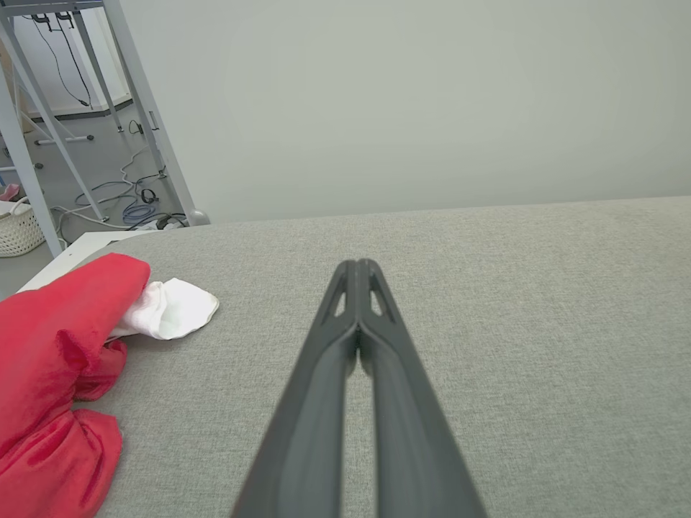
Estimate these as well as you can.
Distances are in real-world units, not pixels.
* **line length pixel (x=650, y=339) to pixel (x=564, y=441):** 4.8 inches
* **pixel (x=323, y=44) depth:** 21.0 inches
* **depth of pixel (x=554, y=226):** 15.9 inches
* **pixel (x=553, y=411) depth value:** 9.1 inches
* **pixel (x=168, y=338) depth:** 11.3 inches
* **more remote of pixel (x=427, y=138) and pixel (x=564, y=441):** pixel (x=427, y=138)
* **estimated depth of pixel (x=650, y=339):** 10.5 inches
